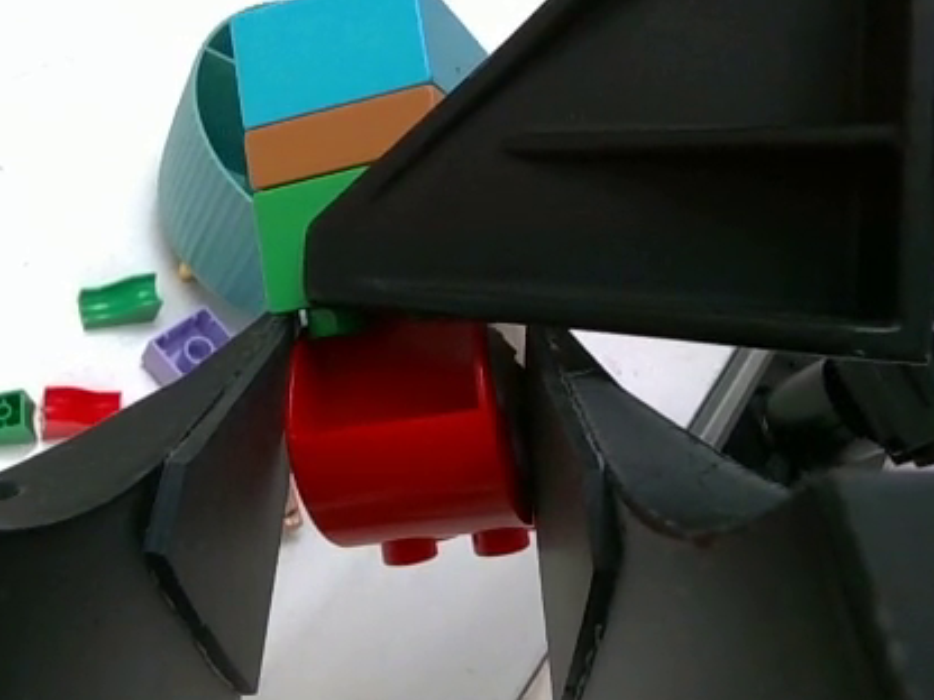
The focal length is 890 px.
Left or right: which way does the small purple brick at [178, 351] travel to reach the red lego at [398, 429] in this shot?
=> right
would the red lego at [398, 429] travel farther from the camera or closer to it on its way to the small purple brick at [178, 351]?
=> farther
